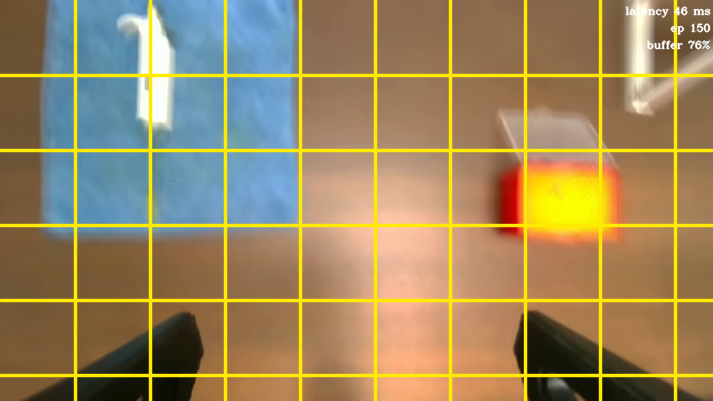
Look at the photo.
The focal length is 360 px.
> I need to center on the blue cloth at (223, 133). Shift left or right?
Left
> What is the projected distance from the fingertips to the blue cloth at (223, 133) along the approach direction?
0.362m
